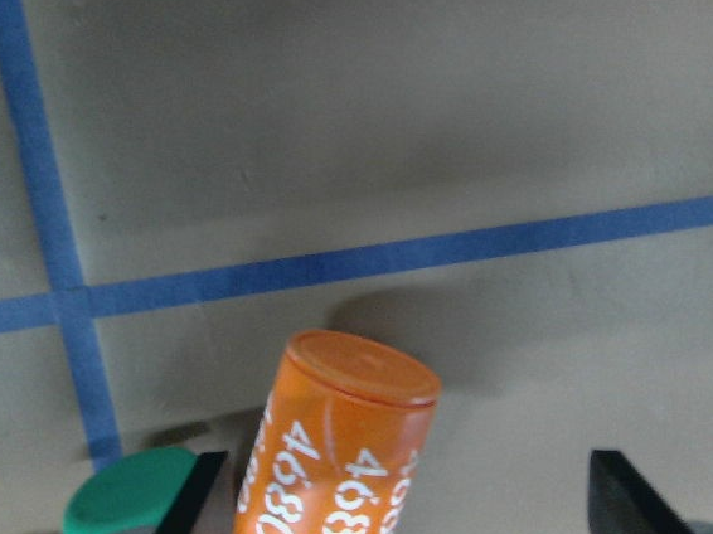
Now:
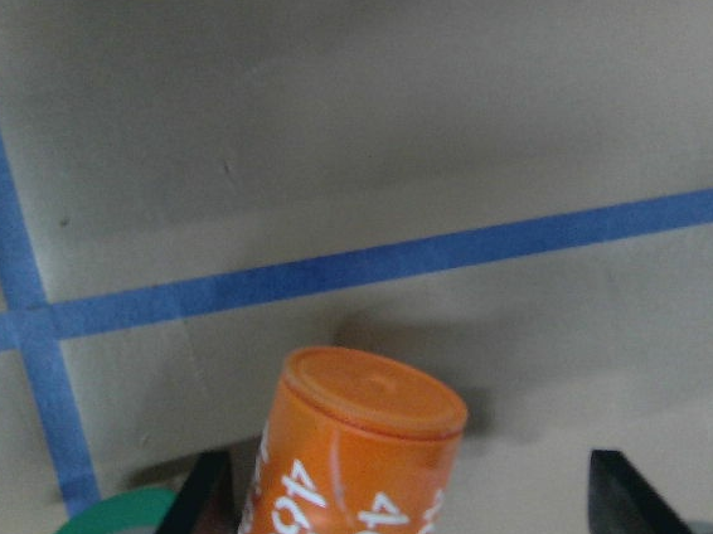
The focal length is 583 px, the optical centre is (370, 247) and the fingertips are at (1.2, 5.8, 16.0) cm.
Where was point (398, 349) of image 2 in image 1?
[387, 333]
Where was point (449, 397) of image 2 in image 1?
[426, 373]
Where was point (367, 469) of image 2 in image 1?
[355, 429]
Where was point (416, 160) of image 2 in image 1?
[408, 172]
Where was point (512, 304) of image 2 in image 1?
[486, 297]
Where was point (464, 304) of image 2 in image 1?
[445, 295]
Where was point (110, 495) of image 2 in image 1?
[131, 453]
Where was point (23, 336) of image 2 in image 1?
[63, 314]
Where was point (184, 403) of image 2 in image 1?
[199, 376]
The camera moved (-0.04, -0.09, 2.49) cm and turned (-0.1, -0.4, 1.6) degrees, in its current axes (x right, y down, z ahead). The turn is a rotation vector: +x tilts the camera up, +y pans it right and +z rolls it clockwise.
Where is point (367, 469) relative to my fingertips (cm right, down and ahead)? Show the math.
Same point in image 1: (355, 429)
Lens distortion: small
With the camera's turn undone = (355, 429) rotated by (0.1, 0.4, -1.6) degrees = (364, 428)
Parallax in y = 428 - 469 = -41 px
Pixels from centre = 428 - 247 = 181 px
Depth = (focal length * move down - pixels from centre * move ahead) / parallax = (583 * (-0.09) - 181 * 2.49) / (-41) = (-52.47 - 450.69) / (-41) = -503.16 / (-41) = 12.3 cm
Right of the camera = (x - centre x) * depth / focal length = (367 - 370) * 12.3 / 583 = -0.1 cm
Down from the camera = (y - centre y) * depth / focal length = (469 - 247) * 12.3 / 583 = 4.7 cm
From the fingertips = (right, down, depth) - fingertips = (-0.1, 4.7, 12.3) - (1.2, 5.8, 16.0) = (-1.3, -1.1, -3.7) cm
If I closed now, would that point be between the fingertips? maybe
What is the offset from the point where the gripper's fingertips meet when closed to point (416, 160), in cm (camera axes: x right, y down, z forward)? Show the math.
Same point in image 1: (408, 172)
Lens distortion: small, but there's too little parallax to triangulate reliably
Depth ~ 15.7 cm
Right of the camera = (x - centre x) * depth / focal length = (416 - 370) * 15.7 / 583 = 1.2 cm
Down from the camera = (y - centre y) * depth / focal length = (160 - 247) * 15.7 / 583 = -2.3 cm
From the fingertips = (right, down, depth) - fingertips = (1.2, -2.3, 15.7) - (1.2, 5.8, 16.0) = (0.0, -8.1, -0.3) cm
If I closed now, would that point be between the fingertips? no
